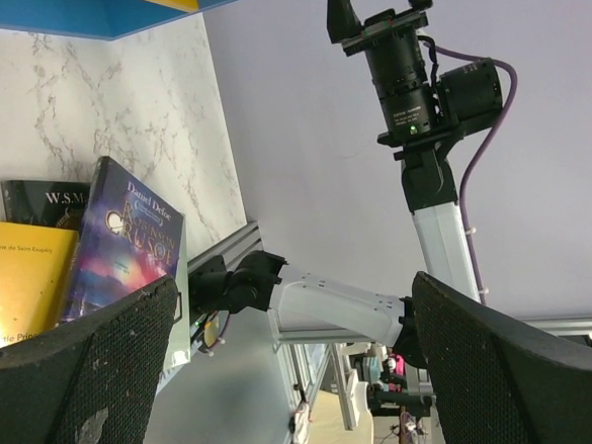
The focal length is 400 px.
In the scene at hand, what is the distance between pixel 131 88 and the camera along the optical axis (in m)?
0.561

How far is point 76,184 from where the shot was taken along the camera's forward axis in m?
0.428

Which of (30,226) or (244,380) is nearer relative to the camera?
(30,226)

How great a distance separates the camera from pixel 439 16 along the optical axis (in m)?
0.708

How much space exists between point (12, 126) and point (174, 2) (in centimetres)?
21.4

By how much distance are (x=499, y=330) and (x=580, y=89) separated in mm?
782

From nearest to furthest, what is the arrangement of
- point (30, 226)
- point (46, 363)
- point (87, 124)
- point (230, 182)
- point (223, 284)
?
point (46, 363), point (30, 226), point (87, 124), point (223, 284), point (230, 182)

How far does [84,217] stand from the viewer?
15.55 inches

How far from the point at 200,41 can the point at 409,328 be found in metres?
0.648

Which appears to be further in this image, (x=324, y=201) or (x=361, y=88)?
(x=324, y=201)

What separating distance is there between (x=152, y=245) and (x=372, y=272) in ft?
1.777

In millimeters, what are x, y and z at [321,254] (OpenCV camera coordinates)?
(57, 74, 904)

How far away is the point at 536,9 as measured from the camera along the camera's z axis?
666mm

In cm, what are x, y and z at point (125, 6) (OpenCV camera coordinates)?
(-21.5, -27.2, 50.0)

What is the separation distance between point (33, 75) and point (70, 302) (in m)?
0.246

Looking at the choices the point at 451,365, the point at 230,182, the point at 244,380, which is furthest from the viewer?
the point at 230,182

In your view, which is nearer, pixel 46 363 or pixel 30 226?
pixel 46 363

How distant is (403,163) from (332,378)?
1.163 meters

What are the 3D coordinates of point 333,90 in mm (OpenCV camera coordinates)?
(75, -264, 799)

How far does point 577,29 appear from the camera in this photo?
65.8 centimetres

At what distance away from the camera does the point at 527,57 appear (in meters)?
0.688

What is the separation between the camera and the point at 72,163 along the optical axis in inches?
17.66

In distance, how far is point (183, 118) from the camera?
0.684 metres
